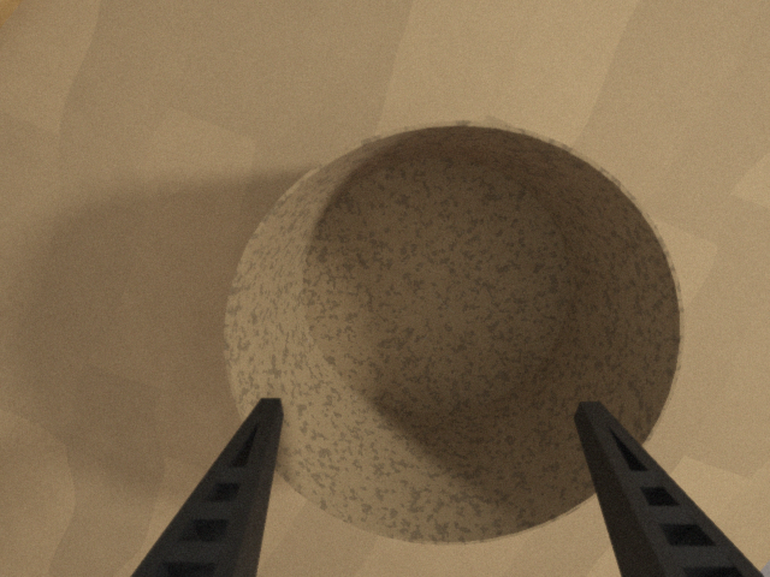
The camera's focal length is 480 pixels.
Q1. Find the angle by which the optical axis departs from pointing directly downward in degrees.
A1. Roughly 16 deg.

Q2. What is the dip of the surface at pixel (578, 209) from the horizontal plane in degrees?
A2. Roughly 82 deg.

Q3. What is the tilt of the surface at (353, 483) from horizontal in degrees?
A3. Roughly 82 deg.

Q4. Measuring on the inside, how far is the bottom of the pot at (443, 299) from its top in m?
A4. Roughly 0.059 metres.

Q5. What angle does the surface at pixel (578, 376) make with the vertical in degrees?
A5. Roughly 8 deg.

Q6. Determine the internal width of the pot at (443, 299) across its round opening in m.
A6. Roughly 0.117 metres.

